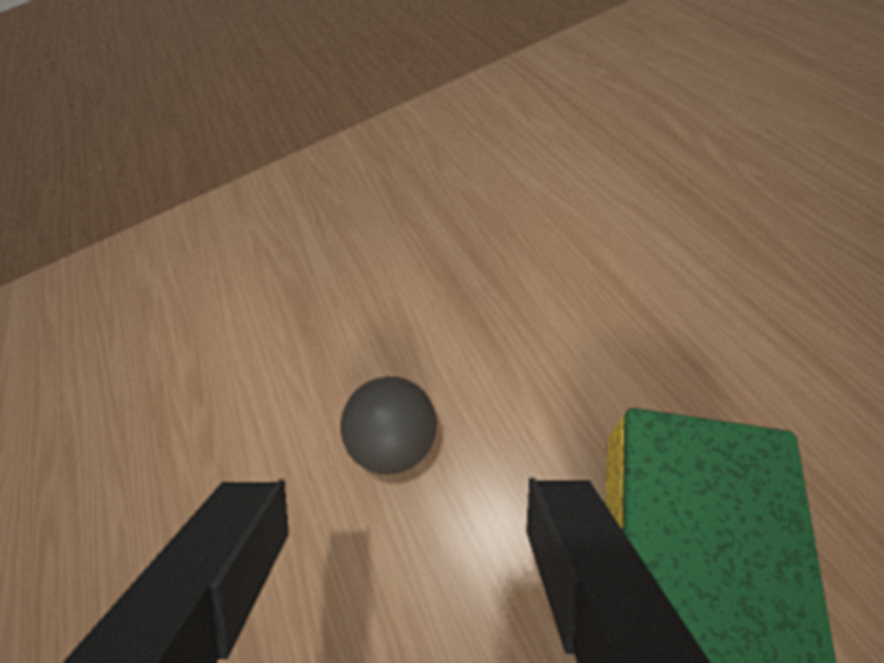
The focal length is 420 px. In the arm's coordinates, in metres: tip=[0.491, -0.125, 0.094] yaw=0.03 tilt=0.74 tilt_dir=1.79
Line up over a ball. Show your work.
Ball: pixel (389, 425)
Going straight down, the gripper lands at: (449, 528)
Gap right in the picture: about -0.018 m
Gap up in the picture: about 0.036 m
Picture right, in the arm's axes = (cos(yaw), sin(yaw)) = (cos(0.03), sin(0.03)) = (1.000, 0.030)
Picture up, in the arm's axes = (-sin(yaw), cos(yaw)) = (-0.030, 1.000)
Move = gap right * picture right + gap up * picture up = -0.018 * (1.000, 0.030) + 0.036 * (-0.030, 1.000) = (-0.019, 0.035) m
New position = tip + move = (0.491, -0.125) + (-0.019, 0.035) = (0.472, -0.090) m
Length of the move = sqrt((-0.019)^2 + 0.035^2) = 0.040 m
Lined up already (within 0.02 m)? 0.040 >= 0.02, so no
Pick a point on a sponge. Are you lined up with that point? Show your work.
Sponge: pixel (724, 532)
Going straight down, the gripper lands at: (449, 528)
Gap right in the picture: about 0.094 m
Gap up in the picture: about -0.006 m
Picture right, in the arm's axes = (cos(yaw), sin(yaw)) = (cos(0.03), sin(0.03)) = (1.000, 0.030)
Picture up, in the arm's axes = (-sin(yaw), cos(yaw)) = (-0.030, 1.000)
Move = gap right * picture right + gap up * picture up = 0.094 * (1.000, 0.030) + (-0.006) * (-0.030, 1.000) = (0.094, -0.003) m
New position = tip + move = (0.491, -0.125) + (0.094, -0.003) = (0.585, -0.128) m
Length of the move = sqrt(0.094^2 + (-0.003)^2) = 0.094 m
Lined up (within 0.02 m)? 0.094 >= 0.02, so no
